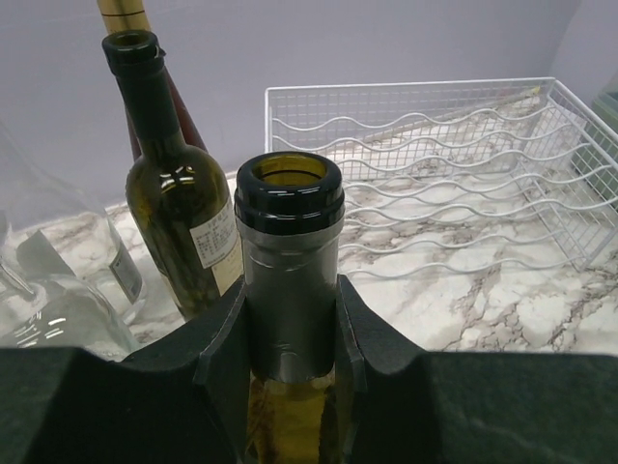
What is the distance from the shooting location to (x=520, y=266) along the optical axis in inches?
18.32

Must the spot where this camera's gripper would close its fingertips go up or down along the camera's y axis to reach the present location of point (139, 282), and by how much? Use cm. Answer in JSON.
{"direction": "down", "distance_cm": 3.2}

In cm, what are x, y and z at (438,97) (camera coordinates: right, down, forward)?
(22.8, -25.1, 67.8)

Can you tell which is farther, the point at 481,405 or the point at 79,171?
the point at 79,171

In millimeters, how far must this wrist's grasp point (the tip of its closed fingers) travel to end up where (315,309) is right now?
41

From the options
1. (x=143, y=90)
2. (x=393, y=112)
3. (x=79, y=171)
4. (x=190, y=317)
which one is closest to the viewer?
(x=143, y=90)

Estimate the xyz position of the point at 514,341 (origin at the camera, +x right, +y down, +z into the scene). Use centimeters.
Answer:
(21.5, 11.2, 39.9)

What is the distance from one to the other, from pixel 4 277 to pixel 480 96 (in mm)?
793

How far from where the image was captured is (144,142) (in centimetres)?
24.3

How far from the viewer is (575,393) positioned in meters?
0.034

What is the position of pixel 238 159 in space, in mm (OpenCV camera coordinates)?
(-115, -120, 592)

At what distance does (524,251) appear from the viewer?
481mm

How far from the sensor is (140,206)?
268mm

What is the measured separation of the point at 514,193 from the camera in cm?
55.5

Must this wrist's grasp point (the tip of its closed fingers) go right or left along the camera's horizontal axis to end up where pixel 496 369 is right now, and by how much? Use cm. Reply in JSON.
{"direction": "right", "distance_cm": 2.3}

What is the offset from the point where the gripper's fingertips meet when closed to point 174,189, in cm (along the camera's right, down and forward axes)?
(-8.8, -5.1, 11.0)

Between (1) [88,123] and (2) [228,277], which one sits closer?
(2) [228,277]

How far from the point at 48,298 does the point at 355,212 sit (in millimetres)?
372

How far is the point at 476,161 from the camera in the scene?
60.7 cm

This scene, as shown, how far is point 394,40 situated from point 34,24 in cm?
45.0

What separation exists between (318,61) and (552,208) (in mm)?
393

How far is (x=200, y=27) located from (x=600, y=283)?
562 millimetres

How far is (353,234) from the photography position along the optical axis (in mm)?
501

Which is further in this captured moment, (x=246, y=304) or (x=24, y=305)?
(x=24, y=305)

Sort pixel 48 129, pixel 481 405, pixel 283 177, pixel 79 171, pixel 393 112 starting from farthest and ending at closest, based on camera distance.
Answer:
pixel 393 112 → pixel 79 171 → pixel 48 129 → pixel 283 177 → pixel 481 405

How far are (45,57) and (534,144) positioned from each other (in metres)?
0.705

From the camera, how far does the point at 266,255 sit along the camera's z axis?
0.313 feet
